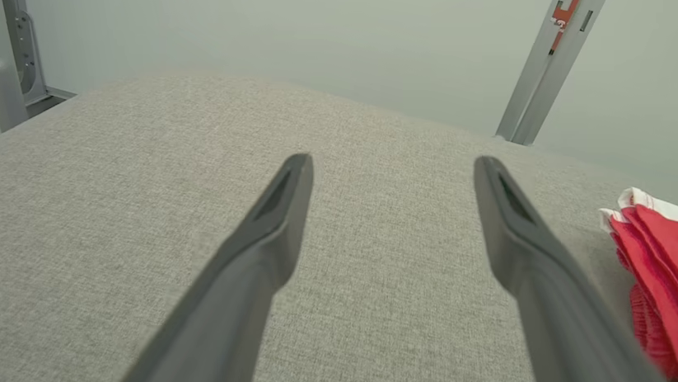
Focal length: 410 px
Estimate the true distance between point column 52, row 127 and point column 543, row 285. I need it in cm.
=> 39.3 centimeters.
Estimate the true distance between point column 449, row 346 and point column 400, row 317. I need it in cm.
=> 3.0 centimeters.
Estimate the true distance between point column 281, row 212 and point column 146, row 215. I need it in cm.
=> 21.5 centimeters.
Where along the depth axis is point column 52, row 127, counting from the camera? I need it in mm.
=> 345 millimeters.
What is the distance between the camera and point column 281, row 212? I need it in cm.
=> 8.6 centimeters.
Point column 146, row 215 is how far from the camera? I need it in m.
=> 0.270 meters.
